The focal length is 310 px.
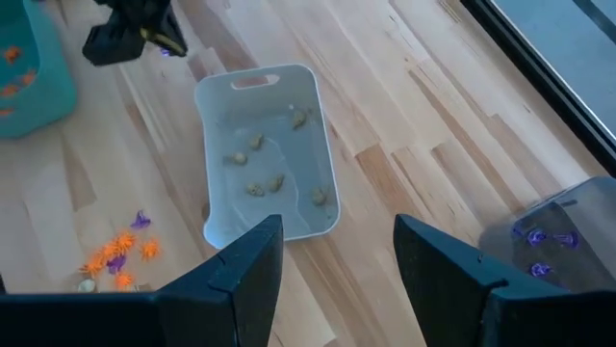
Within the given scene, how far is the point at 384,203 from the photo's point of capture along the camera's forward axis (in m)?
0.396

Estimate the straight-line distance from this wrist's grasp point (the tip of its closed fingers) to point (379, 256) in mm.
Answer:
291

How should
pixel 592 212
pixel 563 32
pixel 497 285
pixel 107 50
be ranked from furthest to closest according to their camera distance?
pixel 563 32 > pixel 592 212 > pixel 107 50 > pixel 497 285

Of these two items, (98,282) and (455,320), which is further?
(98,282)

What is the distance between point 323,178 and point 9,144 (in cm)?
42.7

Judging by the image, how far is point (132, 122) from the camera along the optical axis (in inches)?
16.76

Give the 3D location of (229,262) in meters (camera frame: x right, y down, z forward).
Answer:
(-0.019, 0.020, 0.069)

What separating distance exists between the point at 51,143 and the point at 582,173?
2.323ft

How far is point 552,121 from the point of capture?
1.388 feet

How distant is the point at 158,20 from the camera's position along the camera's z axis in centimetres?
33.7

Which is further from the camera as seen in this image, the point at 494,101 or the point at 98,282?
the point at 494,101

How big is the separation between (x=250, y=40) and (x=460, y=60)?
30.7 centimetres

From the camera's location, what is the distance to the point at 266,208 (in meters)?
0.393

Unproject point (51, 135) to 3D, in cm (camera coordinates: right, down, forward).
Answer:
(-35.8, -5.2, 42.1)

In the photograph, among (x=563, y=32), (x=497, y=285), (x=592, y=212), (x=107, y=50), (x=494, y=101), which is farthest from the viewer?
(x=563, y=32)

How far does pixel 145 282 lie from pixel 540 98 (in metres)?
0.572

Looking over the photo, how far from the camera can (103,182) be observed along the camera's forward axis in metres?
0.404

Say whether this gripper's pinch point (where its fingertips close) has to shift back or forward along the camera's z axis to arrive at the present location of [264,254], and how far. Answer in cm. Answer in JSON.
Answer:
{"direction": "back", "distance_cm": 3.2}

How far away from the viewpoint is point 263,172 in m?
0.405

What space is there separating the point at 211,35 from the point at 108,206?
0.279m

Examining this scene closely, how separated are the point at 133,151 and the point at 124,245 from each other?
122 mm

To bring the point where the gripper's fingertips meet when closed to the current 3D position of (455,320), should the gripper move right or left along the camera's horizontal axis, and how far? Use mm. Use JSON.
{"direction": "right", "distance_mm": 21}

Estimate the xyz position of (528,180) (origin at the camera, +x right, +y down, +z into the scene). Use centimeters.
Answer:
(27.9, 0.9, 40.3)

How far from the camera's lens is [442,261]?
0.074 m

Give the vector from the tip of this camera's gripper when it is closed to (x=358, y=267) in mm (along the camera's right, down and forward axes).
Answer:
(43, 95, 267)

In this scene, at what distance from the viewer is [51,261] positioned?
378 mm

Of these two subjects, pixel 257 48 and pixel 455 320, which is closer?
pixel 455 320
